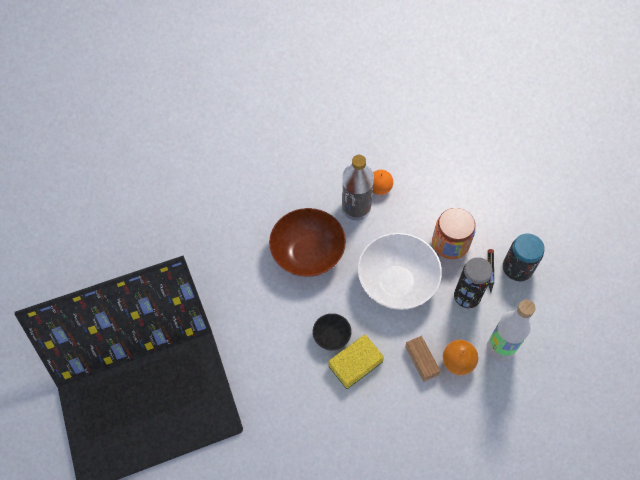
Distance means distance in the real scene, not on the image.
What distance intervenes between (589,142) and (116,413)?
1.272 meters

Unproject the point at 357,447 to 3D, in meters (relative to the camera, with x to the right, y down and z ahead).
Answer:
(0.075, 0.415, 1.393)

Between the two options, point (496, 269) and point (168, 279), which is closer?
point (168, 279)

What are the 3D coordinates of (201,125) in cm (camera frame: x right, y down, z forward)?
(-30.1, -29.1, 176.9)

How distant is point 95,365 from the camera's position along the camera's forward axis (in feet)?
4.754

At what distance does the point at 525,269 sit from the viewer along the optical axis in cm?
149.2

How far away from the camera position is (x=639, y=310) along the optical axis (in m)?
1.516

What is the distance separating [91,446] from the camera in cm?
139.1

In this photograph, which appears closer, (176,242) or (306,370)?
(306,370)

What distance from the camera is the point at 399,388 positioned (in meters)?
1.446

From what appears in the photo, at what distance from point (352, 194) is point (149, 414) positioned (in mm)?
630

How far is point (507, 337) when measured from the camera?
1.353 metres

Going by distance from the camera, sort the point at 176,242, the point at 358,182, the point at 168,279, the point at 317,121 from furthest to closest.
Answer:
the point at 317,121 → the point at 176,242 → the point at 358,182 → the point at 168,279

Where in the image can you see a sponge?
(356, 361)

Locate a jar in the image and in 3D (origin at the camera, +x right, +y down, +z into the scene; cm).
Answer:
(523,257), at (42.7, 3.7, 146.1)

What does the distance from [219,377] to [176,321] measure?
0.147m

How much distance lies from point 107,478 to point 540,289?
3.246 feet

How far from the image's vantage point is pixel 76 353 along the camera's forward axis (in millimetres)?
1419

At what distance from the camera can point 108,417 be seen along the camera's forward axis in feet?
4.648
